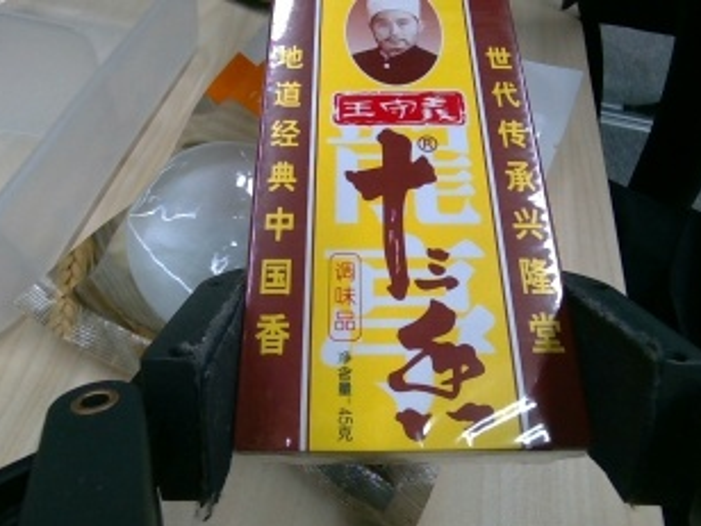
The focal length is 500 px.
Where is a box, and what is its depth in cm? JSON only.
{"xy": [408, 349], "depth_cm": 8.5}
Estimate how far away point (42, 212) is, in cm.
17.7
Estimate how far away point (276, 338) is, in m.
0.085
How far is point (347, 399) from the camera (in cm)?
8.2
